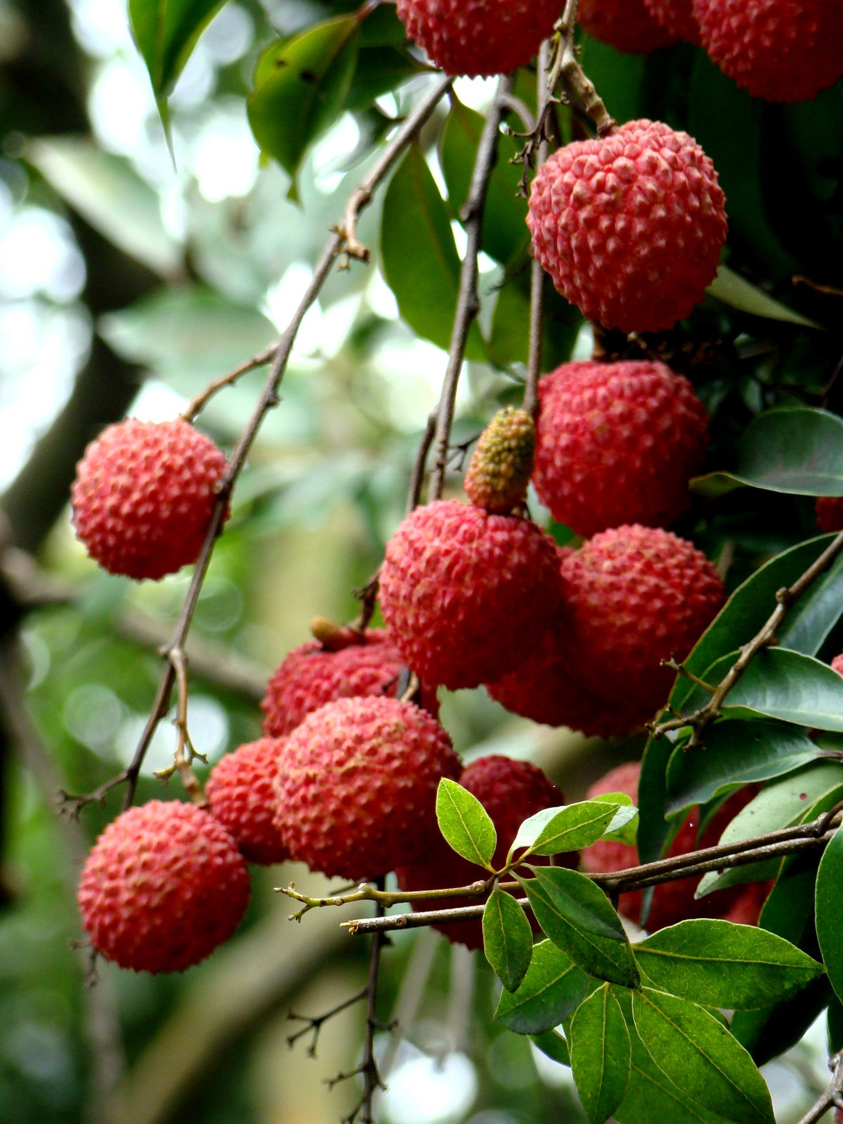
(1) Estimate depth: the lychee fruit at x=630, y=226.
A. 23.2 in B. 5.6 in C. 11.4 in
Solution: C
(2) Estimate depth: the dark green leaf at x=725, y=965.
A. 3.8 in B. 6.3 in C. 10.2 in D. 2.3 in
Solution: C
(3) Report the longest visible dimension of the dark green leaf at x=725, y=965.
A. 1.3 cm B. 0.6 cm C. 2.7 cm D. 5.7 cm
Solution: C
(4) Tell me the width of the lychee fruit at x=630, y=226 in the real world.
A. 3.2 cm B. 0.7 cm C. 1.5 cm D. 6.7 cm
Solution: A
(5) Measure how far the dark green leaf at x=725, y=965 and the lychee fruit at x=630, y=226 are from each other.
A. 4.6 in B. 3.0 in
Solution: A
